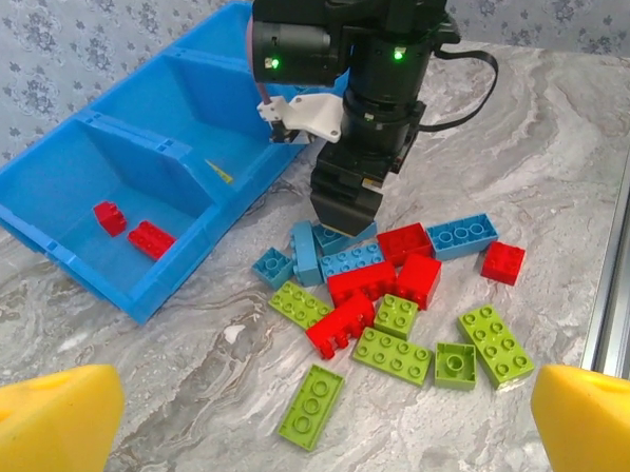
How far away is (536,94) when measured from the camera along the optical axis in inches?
21.64

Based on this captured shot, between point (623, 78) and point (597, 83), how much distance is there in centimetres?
3.2

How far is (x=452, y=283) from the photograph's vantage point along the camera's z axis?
0.402 m

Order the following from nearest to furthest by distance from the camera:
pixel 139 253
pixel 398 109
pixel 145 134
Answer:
1. pixel 398 109
2. pixel 145 134
3. pixel 139 253

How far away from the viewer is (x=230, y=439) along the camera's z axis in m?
0.351

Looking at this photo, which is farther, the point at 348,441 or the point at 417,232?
the point at 417,232

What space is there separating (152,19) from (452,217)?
61.3 centimetres

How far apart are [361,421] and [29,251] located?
18.85 inches

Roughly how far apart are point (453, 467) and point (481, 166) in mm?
327

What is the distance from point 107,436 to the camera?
90mm

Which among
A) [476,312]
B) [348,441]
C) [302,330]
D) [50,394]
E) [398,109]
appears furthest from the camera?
[302,330]

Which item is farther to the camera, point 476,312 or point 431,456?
point 476,312

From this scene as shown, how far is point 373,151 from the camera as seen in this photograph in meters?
0.343

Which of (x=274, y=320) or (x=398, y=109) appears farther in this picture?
(x=274, y=320)

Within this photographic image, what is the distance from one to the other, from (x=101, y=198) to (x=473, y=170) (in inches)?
19.23

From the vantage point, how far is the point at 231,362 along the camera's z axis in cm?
39.5

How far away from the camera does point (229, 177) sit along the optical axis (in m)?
0.523

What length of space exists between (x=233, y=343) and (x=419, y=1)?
327mm

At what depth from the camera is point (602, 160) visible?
1.513ft

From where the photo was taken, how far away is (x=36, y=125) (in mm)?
601

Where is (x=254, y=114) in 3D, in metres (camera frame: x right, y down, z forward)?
(-0.080, -0.163, 0.554)

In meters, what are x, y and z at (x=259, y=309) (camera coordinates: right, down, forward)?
(-0.057, 0.075, 0.425)

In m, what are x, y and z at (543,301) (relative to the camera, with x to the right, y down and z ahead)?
(0.210, 0.060, 0.374)
